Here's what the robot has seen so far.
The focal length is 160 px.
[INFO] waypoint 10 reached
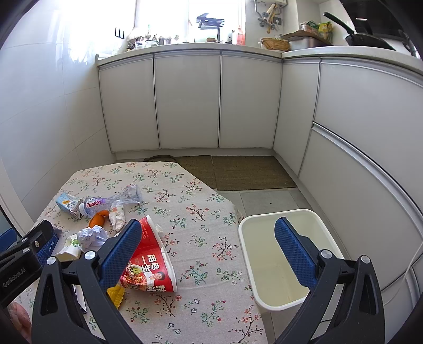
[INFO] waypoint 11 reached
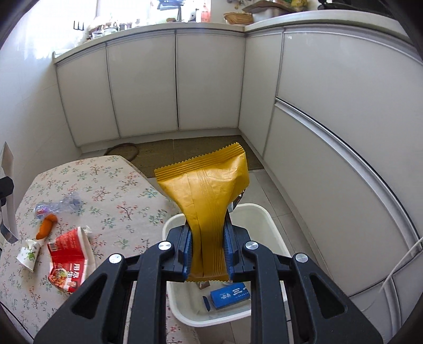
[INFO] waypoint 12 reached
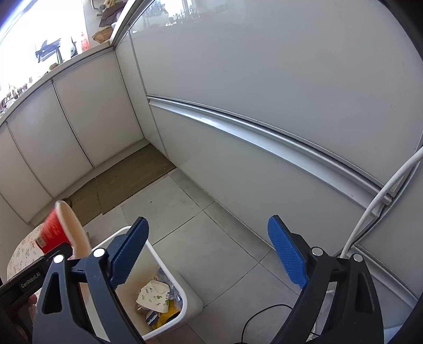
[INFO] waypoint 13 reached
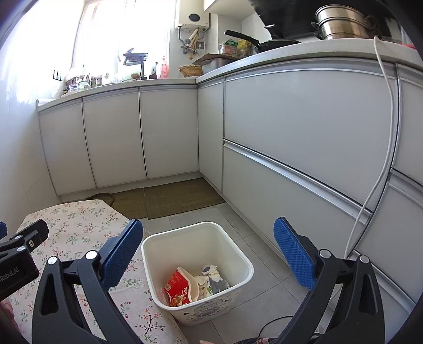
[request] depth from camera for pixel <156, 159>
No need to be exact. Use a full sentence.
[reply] The distance between the camera and pixel <156, 159> comes out to 111 centimetres.
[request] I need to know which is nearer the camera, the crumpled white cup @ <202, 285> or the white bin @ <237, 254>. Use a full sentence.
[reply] Depth-wise, of the crumpled white cup @ <202, 285> and the white bin @ <237, 254>, the nearer is the white bin.
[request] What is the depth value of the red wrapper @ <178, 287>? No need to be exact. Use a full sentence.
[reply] The distance between the lens and the red wrapper @ <178, 287> is 39 centimetres.
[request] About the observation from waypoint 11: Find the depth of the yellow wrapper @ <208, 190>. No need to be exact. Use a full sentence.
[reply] The distance between the camera and the yellow wrapper @ <208, 190> comes out to 11 centimetres.
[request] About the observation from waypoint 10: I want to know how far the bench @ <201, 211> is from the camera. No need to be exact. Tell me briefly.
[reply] The bench @ <201, 211> lies at roughly 38 centimetres from the camera.
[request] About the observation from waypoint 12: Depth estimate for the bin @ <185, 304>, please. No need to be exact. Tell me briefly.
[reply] The bin @ <185, 304> sits 18 centimetres from the camera.
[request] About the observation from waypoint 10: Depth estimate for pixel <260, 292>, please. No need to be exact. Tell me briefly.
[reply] In camera coordinates, pixel <260, 292> has a depth of 34 centimetres.
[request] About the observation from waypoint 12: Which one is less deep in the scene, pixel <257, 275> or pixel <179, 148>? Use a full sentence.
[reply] Of pixel <257, 275> and pixel <179, 148>, the lower depth value goes to pixel <257, 275>.
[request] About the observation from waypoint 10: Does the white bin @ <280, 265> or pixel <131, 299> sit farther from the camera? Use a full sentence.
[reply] Of the white bin @ <280, 265> and pixel <131, 299>, the more distant from the viewpoint is the white bin @ <280, 265>.
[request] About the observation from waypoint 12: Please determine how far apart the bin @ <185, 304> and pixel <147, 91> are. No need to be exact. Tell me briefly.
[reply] Between the bin @ <185, 304> and pixel <147, 91>, the distance is 63 centimetres.
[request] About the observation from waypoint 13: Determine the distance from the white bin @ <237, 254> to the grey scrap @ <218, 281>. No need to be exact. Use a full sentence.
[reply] The distance from the white bin @ <237, 254> to the grey scrap @ <218, 281> is 15 centimetres.
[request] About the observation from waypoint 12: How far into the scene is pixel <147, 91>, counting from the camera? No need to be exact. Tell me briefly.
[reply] Pixel <147, 91> appears at a camera distance of 51 centimetres.
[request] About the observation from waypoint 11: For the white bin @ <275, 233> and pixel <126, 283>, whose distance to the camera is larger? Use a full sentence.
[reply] Checking the white bin @ <275, 233> against pixel <126, 283>, the farther from the camera turns out to be the white bin @ <275, 233>.
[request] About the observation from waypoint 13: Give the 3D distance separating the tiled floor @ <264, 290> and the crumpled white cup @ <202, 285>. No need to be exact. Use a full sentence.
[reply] The straight-line distance between the tiled floor @ <264, 290> and the crumpled white cup @ <202, 285> is 25 centimetres.
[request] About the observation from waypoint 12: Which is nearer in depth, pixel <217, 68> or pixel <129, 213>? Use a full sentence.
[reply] From the camera's viewpoint, the closer of pixel <217, 68> and pixel <129, 213> is pixel <217, 68>.
